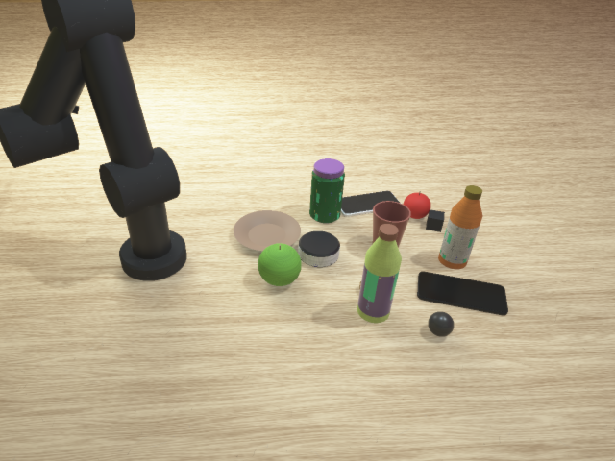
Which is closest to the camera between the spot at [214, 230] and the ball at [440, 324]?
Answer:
ball at [440, 324]
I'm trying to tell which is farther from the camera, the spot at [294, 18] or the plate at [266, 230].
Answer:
spot at [294, 18]
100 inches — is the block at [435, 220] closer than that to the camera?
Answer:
yes
